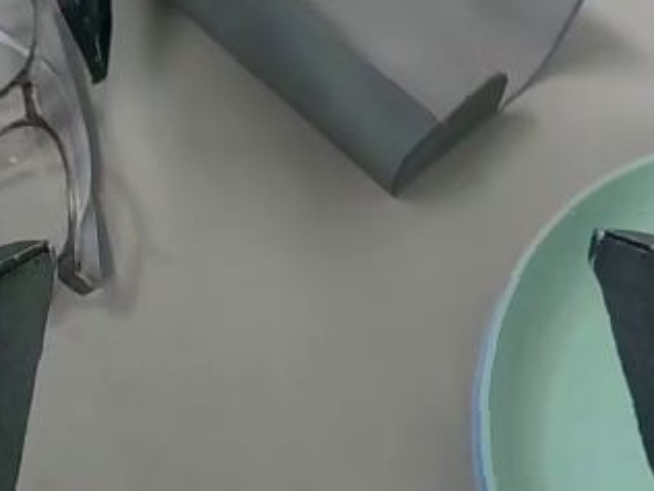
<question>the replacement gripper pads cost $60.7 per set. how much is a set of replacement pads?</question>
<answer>$60.7 per set</answer>
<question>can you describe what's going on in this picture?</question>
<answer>it's a view down onto a plain pale surface, with two dark gripper fingers open at the left and right edges. a pair of glasses sits at the upper left, a grey object with a folded-up edge is at the top, and a round mint green dish with a bluish outer edge is partly visible on the right.</answer>
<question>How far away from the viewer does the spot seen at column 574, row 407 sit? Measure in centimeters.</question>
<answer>21.8 cm</answer>
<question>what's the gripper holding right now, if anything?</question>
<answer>nothing, it looks empty</answer>
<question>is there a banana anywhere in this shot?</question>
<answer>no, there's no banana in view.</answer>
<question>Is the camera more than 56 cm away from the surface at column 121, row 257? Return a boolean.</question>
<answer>False</answer>
